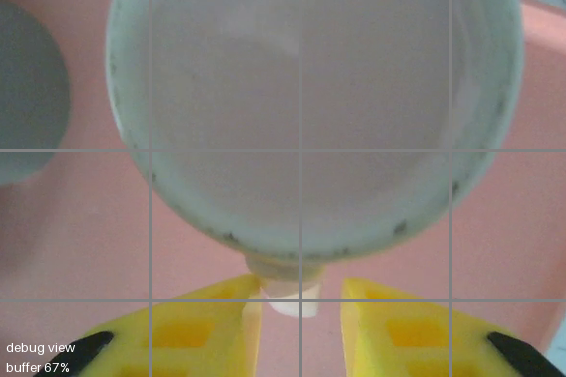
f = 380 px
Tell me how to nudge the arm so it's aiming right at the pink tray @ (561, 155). Approximately 96 mm to the right and 11 mm up.
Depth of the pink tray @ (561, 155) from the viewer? Looks like 141 mm.
